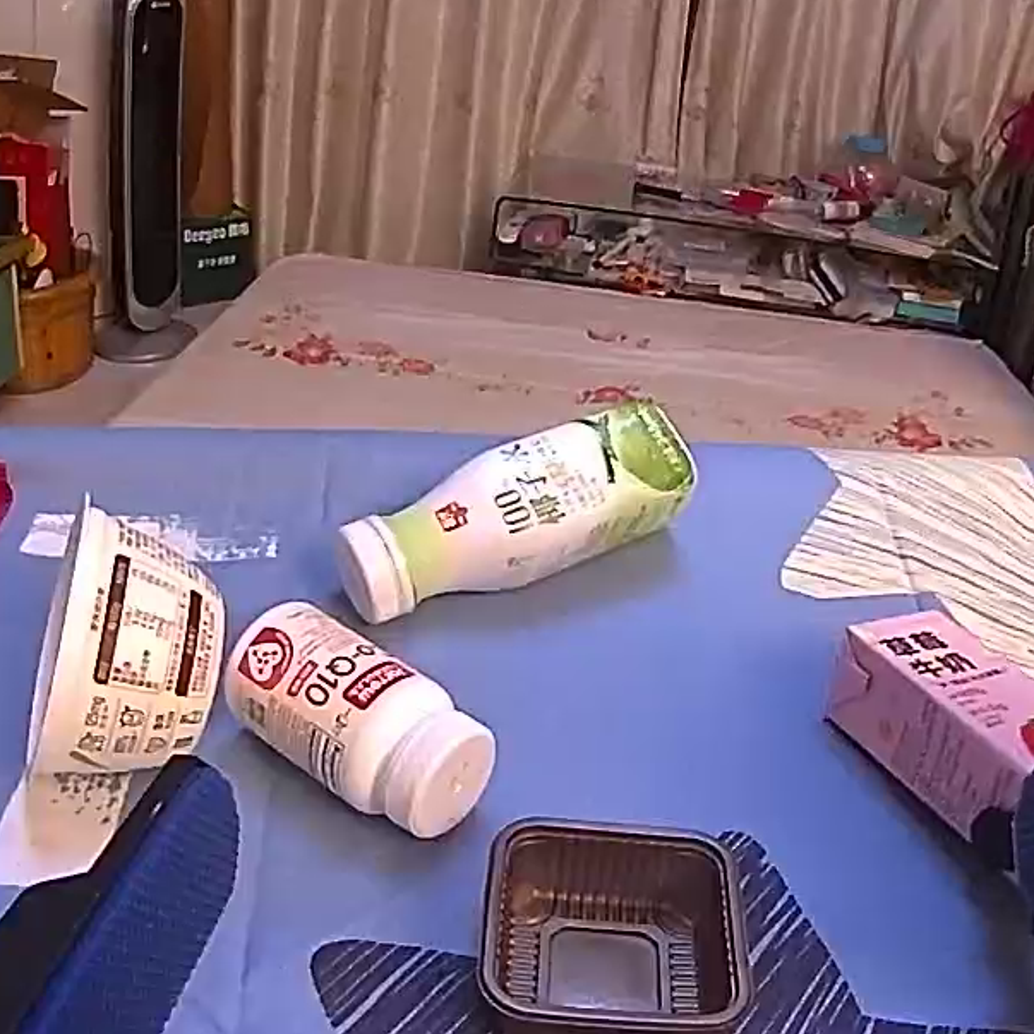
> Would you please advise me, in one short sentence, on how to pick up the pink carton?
Please grip it gently by its opposite sides so that the carton isn't crushed.
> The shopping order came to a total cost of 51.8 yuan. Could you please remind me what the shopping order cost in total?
51.8 yuan
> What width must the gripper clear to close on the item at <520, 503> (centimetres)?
Looks like 6 cm.
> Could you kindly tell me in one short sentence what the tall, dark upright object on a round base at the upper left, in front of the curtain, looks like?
It looks like a tower fan or a similar upright appliance.
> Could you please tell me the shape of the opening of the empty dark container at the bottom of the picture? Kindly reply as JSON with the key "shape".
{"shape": "rounded square"}
